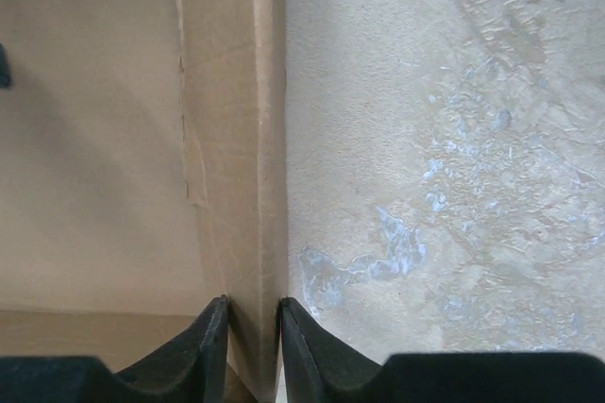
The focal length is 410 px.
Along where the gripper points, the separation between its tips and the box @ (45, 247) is 4.5 cm.
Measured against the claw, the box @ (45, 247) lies left.
